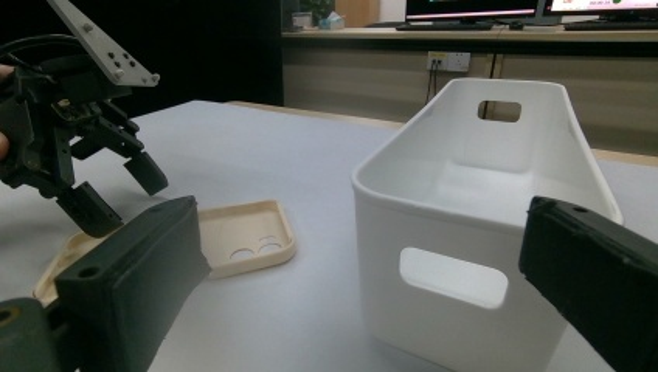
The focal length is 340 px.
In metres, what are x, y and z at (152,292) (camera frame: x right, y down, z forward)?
(-0.035, 0.021, 0.067)

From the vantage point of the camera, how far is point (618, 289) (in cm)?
6.4

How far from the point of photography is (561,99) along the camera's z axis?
0.894ft

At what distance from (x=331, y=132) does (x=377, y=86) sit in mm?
1210

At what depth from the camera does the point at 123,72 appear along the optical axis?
258 mm

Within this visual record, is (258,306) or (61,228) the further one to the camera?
(61,228)

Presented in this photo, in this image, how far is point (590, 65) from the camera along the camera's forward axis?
1.210 metres

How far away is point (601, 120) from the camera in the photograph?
1259mm

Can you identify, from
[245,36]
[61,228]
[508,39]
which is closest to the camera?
[61,228]

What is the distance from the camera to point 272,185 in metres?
0.355

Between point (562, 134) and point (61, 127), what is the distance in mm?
361

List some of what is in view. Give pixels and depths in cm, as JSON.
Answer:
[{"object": "case", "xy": [241, 233], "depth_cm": 28.0}]

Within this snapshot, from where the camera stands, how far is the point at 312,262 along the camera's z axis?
0.246 metres

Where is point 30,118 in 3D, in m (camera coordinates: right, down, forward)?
(-0.200, -0.045, 0.225)

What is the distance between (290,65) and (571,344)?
181.1 centimetres

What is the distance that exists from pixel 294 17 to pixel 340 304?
2109 millimetres

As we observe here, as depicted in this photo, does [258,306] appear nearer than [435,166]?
Yes

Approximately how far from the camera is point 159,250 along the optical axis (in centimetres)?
6.9
